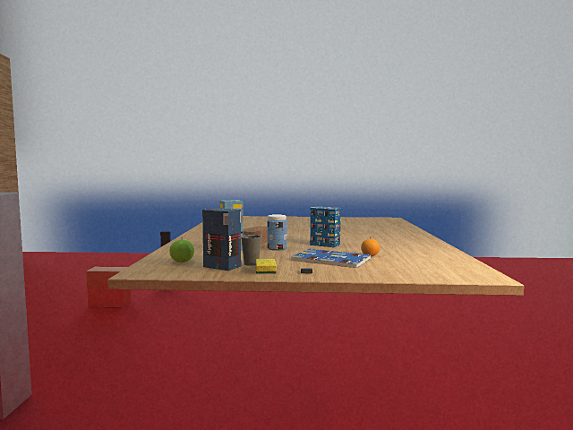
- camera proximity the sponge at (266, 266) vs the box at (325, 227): sponge
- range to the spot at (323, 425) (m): 2.15
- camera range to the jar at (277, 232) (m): 1.64
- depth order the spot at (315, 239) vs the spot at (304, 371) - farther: spot at (304, 371)
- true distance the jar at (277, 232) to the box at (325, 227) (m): 0.20
